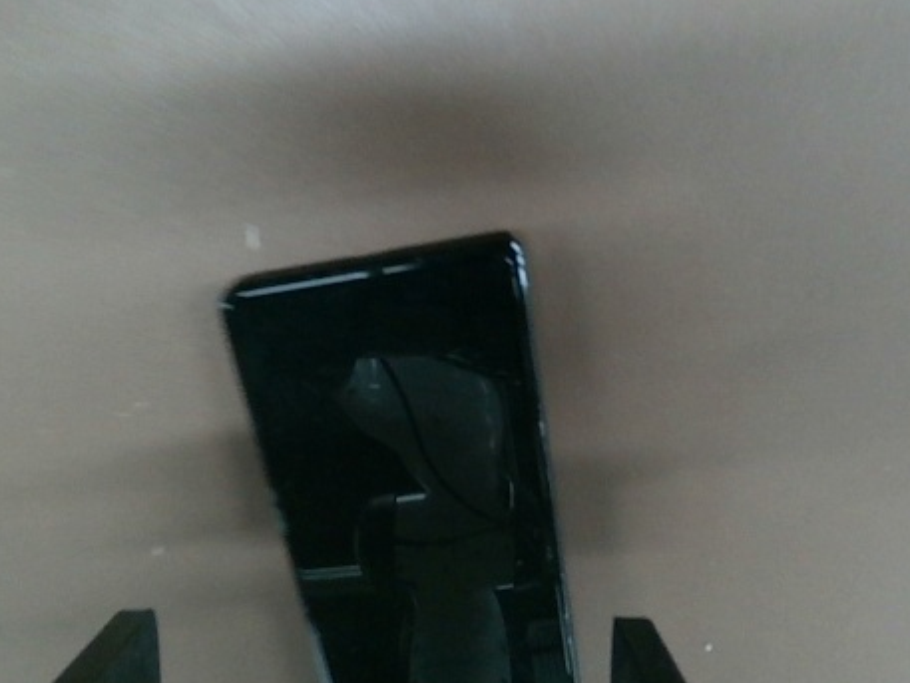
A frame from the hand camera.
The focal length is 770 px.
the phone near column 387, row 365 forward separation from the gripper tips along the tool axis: 3.0 centimeters
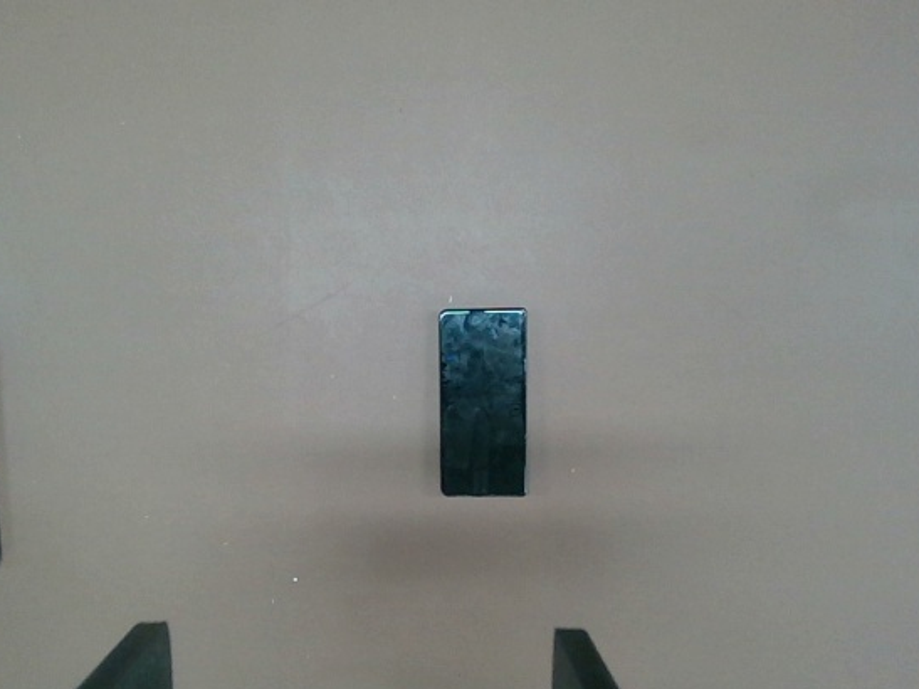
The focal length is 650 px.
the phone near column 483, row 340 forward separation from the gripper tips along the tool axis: 38.2 centimeters
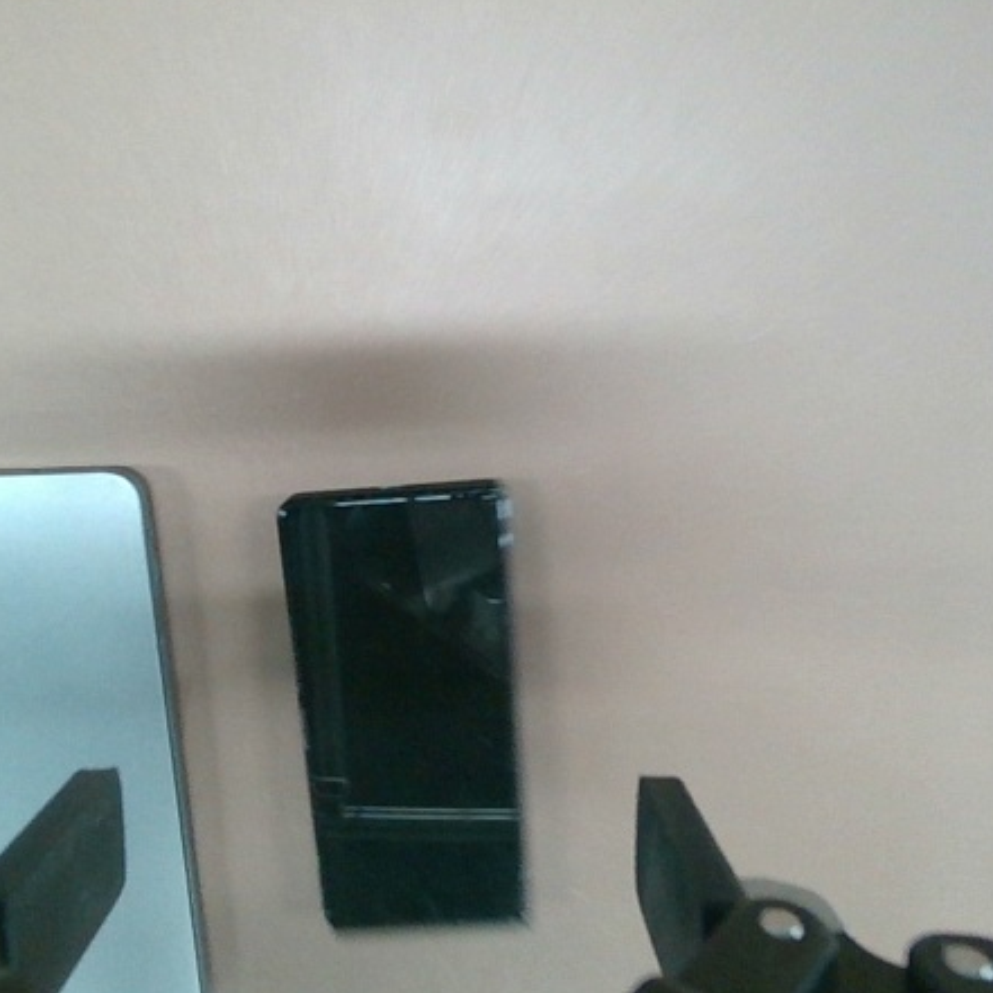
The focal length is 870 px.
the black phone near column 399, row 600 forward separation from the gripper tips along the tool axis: 11.7 centimeters
